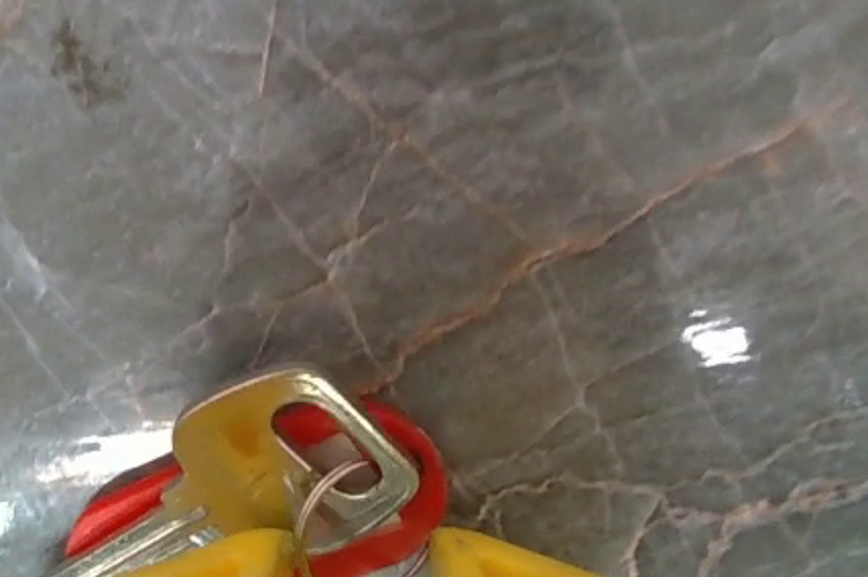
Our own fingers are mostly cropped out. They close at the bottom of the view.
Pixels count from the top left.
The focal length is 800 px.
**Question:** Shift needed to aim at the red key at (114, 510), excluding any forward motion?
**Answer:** Move 3.0 centimetres to the left and 0.5 centimetres up to align with the red key at (114, 510).

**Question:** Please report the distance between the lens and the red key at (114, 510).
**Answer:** About 9.5 centimetres from the camera.

